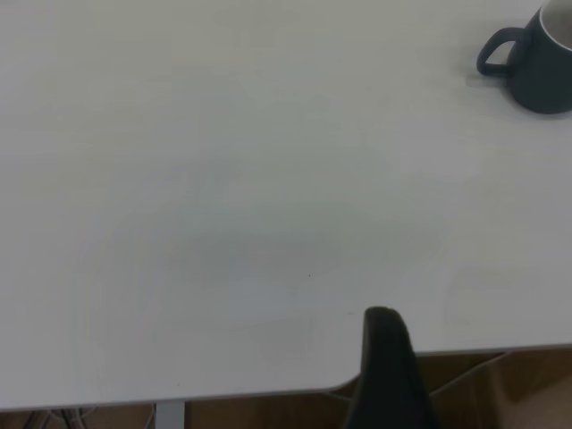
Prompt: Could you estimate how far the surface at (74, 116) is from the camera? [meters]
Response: 0.561 meters or so.

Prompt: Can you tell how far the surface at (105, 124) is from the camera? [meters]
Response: The depth is 0.557 meters.

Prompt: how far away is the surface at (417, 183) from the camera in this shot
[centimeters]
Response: I'd say 53.4 centimeters.

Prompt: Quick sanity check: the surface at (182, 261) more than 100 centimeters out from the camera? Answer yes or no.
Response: no

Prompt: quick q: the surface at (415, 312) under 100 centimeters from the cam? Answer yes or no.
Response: yes

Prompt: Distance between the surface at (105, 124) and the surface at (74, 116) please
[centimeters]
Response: My estimate is 3.4 centimeters.

